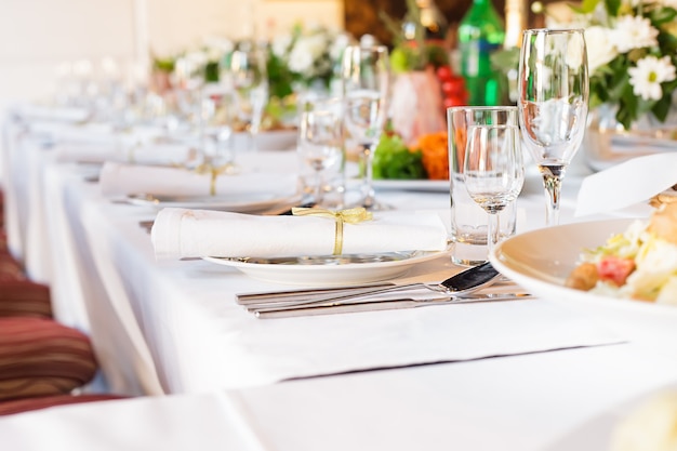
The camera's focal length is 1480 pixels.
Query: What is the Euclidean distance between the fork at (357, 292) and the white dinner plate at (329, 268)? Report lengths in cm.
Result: 3.0 centimetres
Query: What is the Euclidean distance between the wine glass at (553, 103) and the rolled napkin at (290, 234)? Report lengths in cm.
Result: 24.2 centimetres
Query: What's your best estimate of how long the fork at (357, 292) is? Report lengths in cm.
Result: 20.6 centimetres
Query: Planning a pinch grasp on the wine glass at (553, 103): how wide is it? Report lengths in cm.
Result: 5.5 centimetres
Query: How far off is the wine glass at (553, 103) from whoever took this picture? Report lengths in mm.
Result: 1219 millimetres
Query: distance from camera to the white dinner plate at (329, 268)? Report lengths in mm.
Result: 1162 millimetres
